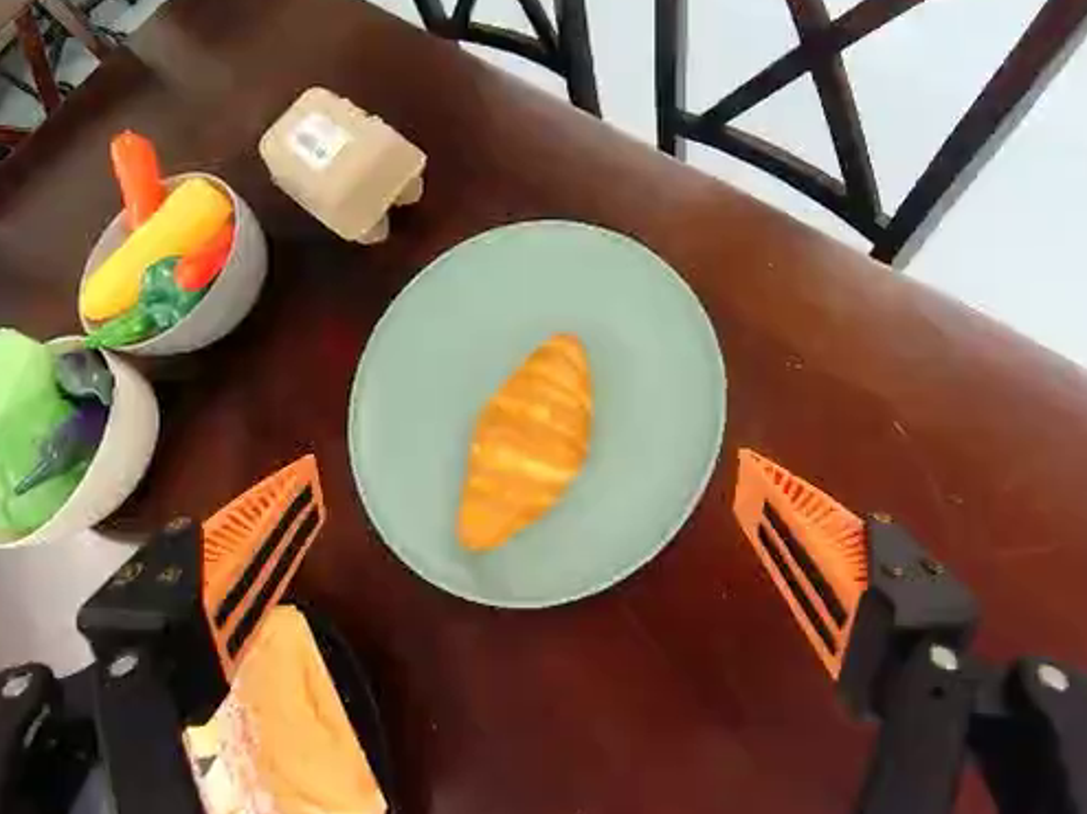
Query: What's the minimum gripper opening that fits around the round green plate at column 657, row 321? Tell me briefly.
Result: 25.7 cm wide.
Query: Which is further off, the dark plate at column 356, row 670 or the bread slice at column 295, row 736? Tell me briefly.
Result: It would be the dark plate.
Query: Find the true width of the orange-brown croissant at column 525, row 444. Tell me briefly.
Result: Close to 6.8 cm.
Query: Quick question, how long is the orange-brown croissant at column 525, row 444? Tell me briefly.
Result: 12.6 cm.
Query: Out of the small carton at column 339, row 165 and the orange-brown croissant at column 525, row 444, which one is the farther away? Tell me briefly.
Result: the small carton
